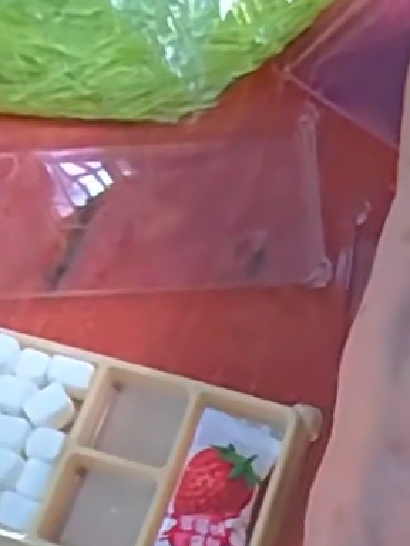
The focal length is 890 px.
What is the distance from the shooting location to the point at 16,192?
0.357 meters

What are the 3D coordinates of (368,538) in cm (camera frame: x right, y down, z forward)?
(3.0, 5.0, 16.0)

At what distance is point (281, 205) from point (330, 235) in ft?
0.085

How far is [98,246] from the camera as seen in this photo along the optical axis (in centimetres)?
34.2

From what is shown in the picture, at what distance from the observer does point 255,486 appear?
0.274 metres

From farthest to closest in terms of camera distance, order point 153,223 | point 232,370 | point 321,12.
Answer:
point 321,12 → point 153,223 → point 232,370

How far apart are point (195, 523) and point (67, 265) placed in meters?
0.116

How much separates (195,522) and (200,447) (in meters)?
0.025

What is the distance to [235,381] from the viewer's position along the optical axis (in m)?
0.308

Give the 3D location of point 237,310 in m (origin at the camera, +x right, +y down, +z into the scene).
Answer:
(0.012, 0.014, 0.319)

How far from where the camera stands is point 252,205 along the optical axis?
0.347 metres

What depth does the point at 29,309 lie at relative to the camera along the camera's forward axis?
0.328 m

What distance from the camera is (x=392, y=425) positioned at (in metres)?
0.167

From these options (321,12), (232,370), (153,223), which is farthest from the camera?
(321,12)

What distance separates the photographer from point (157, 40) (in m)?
0.360

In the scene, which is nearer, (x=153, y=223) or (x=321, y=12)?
(x=153, y=223)

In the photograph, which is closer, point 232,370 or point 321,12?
point 232,370

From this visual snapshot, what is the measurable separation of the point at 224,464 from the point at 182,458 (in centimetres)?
1.4

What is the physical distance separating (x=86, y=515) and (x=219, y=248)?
11.1cm

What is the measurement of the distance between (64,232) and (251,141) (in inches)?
3.25

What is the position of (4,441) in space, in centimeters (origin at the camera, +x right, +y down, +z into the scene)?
(-6.5, 5.5, 28.8)

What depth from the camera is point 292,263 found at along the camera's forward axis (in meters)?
0.327

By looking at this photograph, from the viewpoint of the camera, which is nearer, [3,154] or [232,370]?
[232,370]
